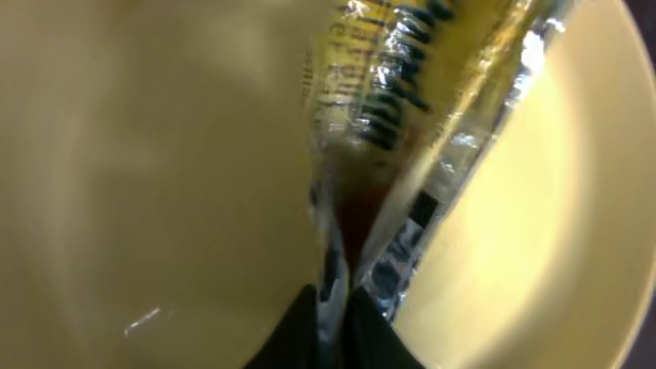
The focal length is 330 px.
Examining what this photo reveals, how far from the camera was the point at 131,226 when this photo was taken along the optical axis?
0.099m

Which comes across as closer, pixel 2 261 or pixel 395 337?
pixel 395 337

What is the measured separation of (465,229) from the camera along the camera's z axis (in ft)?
0.350

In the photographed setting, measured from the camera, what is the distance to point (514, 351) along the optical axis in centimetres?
10.5

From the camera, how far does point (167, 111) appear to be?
0.102 meters

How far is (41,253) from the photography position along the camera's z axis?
9.5 centimetres

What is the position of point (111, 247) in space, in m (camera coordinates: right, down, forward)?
(-0.066, 0.019, 0.099)

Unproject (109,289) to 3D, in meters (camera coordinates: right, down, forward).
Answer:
(-0.066, 0.031, 0.098)

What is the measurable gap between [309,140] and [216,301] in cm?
5.7

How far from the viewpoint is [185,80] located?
104 mm

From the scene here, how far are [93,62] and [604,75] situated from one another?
0.156 metres

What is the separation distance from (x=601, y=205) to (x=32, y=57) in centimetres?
18.0

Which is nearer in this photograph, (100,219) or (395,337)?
(395,337)

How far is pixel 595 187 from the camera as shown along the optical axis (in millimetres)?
104

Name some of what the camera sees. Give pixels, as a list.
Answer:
- snack wrapper (410, 93)

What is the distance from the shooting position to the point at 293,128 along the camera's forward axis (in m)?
0.106

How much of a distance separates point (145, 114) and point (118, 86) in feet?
0.038
